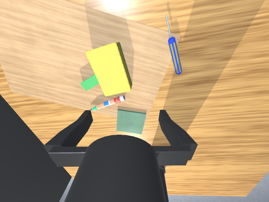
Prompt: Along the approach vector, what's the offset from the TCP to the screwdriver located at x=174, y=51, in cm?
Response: 11.8 centimeters

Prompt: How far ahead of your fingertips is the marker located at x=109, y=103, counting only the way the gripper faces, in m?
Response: 0.132 meters

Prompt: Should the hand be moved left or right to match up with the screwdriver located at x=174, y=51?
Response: Right

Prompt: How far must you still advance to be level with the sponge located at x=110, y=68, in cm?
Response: 10.6 centimeters

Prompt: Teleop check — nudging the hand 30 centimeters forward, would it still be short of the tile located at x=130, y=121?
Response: No

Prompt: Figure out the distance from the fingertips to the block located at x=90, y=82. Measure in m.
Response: 0.163 meters

